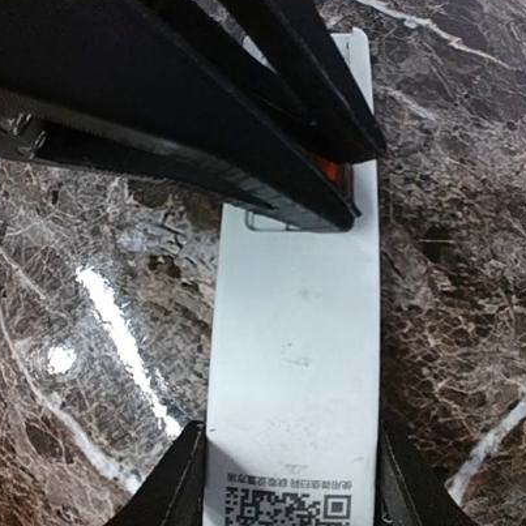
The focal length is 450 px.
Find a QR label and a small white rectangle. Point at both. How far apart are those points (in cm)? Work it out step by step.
QR label: pixel (251, 507), depth ~ 7.8 cm
Small white rectangle: pixel (294, 376), depth ~ 8.7 cm
Offset in the image plane ~ 2.8 cm
Depth offset = 8.7 - 7.8 = 0.9 cm
Straight-line distance = sqrt(offset in the image plane**2 + depth offset**2) = sqrt(2.8**2 + 0.9**2) = 2.9 cm
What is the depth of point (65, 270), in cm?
12.6
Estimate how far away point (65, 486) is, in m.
0.100
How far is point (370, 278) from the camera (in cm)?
9.3
